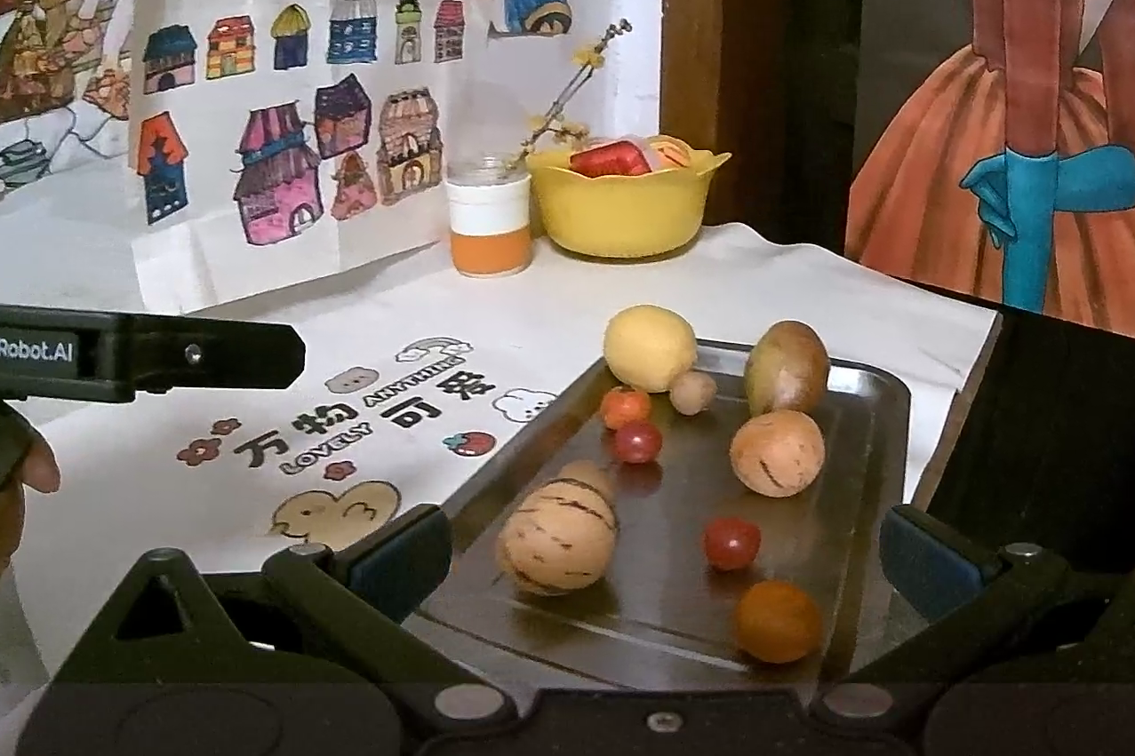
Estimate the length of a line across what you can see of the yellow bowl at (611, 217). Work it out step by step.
True size ≈ 16.6 cm
Edges: (539, 207), (706, 200)
Size in the image = √((706 − 539)² + (207 − 200)²) = 167 px
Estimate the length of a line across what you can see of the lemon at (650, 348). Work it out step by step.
True size ≈ 6.0 cm
Edges: (604, 333), (694, 363)
Size in the image = √((694 − 604)² + (363 − 333)²) = 95 px
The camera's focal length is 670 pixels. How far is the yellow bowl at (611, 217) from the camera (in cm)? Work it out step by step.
Depth = focal length × true size / size in the image = 670 × 16.6 / 167 = 66.6 cm
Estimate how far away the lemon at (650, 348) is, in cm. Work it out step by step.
Depth = focal length × true size / size in the image = 670 × 6.0 / 95 = 42.3 cm
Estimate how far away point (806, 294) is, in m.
0.606
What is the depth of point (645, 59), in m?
0.764
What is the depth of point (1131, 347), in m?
0.763
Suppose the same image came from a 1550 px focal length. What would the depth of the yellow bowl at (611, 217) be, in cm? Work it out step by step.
Depth = focal length × true size / size in the image = 1550 × 16.6 / 167 = 154.1 cm
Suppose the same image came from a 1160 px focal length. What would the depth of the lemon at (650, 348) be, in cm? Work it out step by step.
Depth = focal length × true size / size in the image = 1160 × 6.0 / 95 = 73.3 cm
